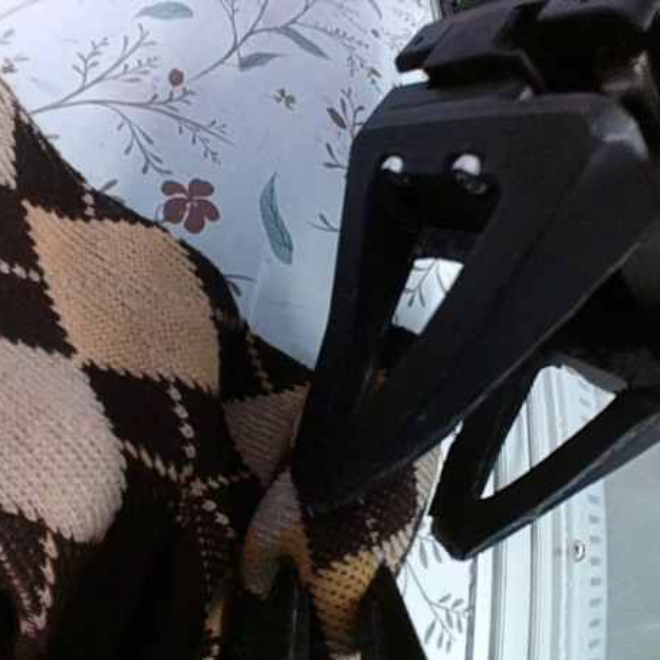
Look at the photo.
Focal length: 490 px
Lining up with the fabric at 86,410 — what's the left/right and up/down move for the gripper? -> Left 40 millimetres, up 46 millimetres
